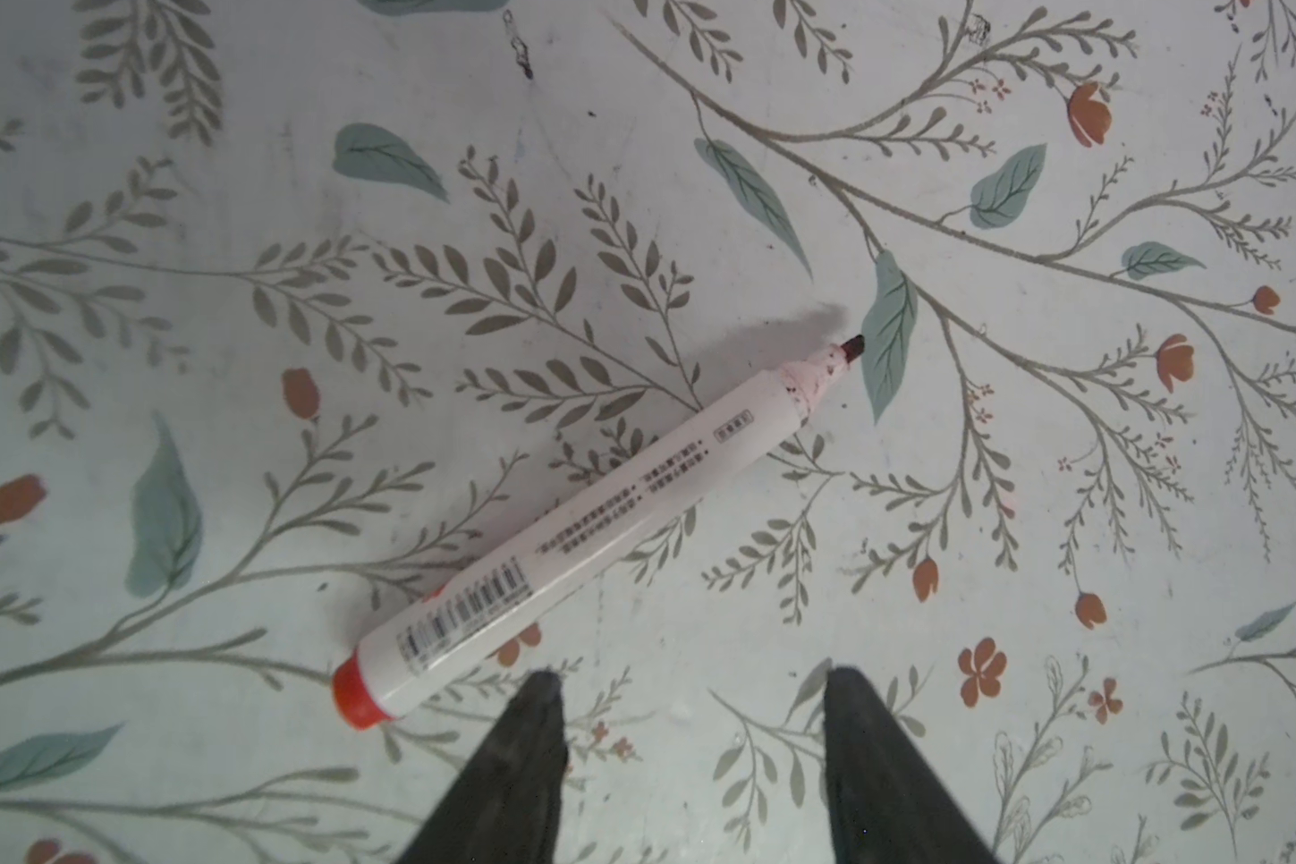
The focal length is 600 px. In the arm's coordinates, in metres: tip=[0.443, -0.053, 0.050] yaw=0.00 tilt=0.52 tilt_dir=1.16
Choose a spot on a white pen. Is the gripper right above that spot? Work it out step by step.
White pen: pixel (599, 520)
Going straight down, the gripper lands at: (649, 591)
Gap right in the image ~ -0.013 m
Gap up in the image ~ 0.020 m
Image right, in the arm's axes = (cos(yaw), sin(yaw)) = (cos(0.00), sin(0.00)) = (1.000, 0.000)
Image up, in the arm's axes = (-sin(yaw), cos(yaw)) = (0.000, 1.000)
Move = gap right * image right + gap up * image up = -0.013 * (1.000, 0.000) + 0.020 * (0.000, 1.000) = (-0.013, 0.020) m
Target = tip + move = (0.443, -0.053) + (-0.013, 0.020) = (0.430, -0.033) m
Distance to move = sqrt((-0.013)**2 + 0.020**2) = 0.024 m
Lined up (within 0.02 m)? 0.024 >= 0.02, so no
